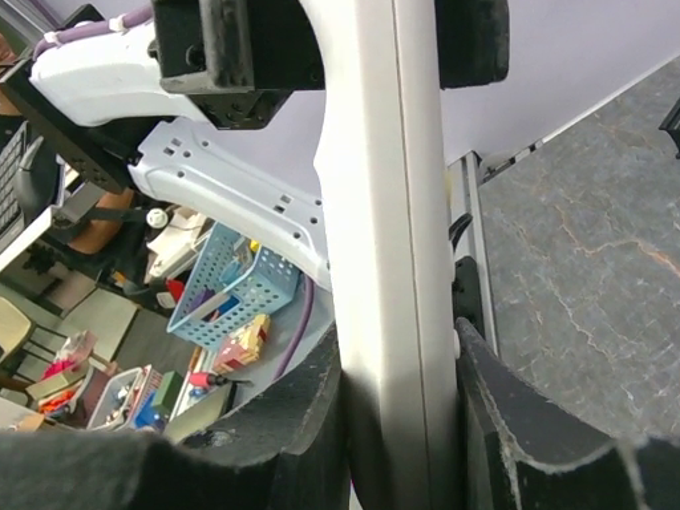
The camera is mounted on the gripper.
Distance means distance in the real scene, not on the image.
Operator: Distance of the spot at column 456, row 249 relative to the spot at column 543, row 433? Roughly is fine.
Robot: approx. 22 in
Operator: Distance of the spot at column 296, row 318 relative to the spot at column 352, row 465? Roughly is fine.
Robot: approx. 28 in
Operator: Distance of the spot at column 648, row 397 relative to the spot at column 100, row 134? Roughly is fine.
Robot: approx. 18 in
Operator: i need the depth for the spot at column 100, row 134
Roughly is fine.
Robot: approx. 19 in
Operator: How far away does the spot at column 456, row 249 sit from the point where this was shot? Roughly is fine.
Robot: approx. 24 in
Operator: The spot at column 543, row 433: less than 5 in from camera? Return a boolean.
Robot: true
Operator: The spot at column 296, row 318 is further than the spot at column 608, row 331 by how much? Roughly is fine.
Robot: approx. 16 in
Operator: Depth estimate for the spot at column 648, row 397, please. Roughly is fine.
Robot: approx. 14 in
